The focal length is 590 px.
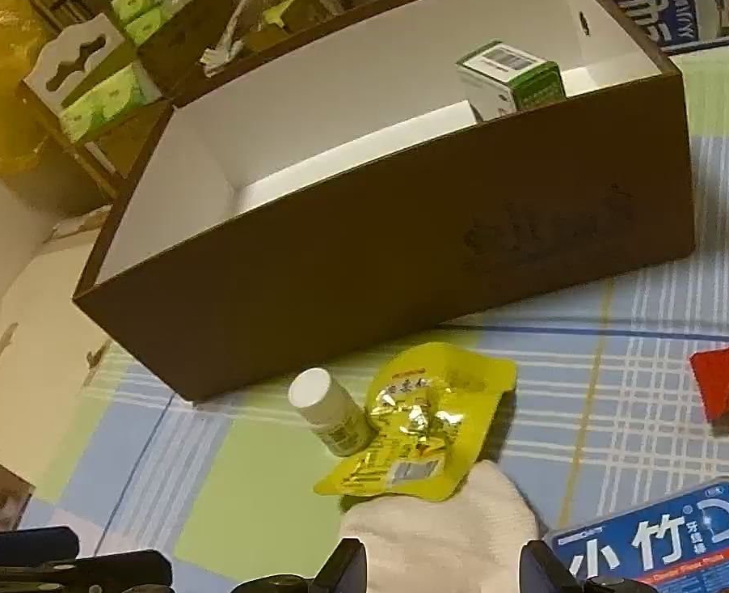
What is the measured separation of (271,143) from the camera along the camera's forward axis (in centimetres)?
53.7

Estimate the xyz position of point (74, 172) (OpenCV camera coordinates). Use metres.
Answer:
(-0.840, -0.386, 1.594)

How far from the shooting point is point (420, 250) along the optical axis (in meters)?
0.308

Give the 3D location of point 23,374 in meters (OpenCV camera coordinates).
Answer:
(-0.777, 0.140, 1.206)

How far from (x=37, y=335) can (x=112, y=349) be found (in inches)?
37.99

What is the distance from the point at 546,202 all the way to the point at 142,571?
24.1 centimetres

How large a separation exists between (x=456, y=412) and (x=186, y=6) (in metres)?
1.286

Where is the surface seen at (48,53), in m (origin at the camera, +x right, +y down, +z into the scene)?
(-0.829, -0.661, 1.334)

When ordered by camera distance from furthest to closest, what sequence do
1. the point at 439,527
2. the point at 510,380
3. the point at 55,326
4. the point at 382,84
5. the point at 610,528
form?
the point at 55,326
the point at 382,84
the point at 510,380
the point at 439,527
the point at 610,528

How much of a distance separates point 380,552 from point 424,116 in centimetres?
39.7

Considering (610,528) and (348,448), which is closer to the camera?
(610,528)

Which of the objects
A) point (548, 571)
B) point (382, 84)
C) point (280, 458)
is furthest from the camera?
point (382, 84)

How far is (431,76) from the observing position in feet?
1.599

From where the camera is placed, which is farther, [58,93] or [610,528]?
[58,93]

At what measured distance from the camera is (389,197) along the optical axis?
283 millimetres

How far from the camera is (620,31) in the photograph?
0.989 feet

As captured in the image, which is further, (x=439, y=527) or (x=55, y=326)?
(x=55, y=326)

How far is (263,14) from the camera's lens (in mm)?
1197

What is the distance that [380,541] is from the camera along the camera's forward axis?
216 millimetres

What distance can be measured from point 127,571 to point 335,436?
0.459 ft

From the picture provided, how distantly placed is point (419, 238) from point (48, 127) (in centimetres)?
142.5

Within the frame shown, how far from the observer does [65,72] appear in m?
1.374

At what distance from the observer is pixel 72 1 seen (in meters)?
1.548
